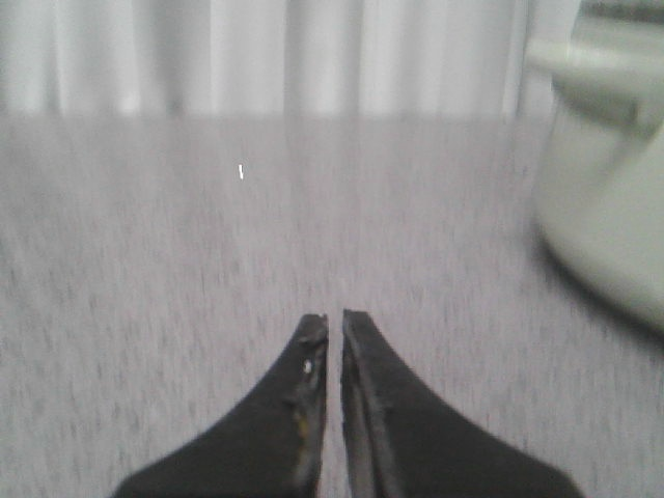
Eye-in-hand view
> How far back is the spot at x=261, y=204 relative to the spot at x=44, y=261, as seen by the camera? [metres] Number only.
0.081
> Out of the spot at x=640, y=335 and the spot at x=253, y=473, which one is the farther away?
spot at x=640, y=335
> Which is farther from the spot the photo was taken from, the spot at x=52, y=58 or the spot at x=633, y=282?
spot at x=52, y=58
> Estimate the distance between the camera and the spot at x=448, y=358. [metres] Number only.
0.236
